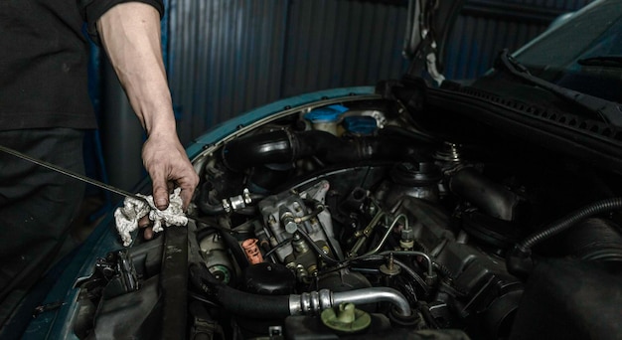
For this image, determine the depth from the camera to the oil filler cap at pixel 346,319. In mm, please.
From the viewpoint of this photo, the oil filler cap at pixel 346,319 is 920 mm away.
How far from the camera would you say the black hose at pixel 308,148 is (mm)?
From the lens, the black hose at pixel 308,148 is about 1525 mm away.
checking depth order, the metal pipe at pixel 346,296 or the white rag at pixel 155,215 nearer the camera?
Between the white rag at pixel 155,215 and the metal pipe at pixel 346,296, the nearer to the camera turns out to be the metal pipe.
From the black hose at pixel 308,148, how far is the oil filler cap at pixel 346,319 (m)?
From the black hose at pixel 308,148 to the oil filler cap at pixel 346,319 it is 0.66 m.
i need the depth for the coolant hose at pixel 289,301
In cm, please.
In this image, the depth of the coolant hose at pixel 289,301 is roughly 103 cm.
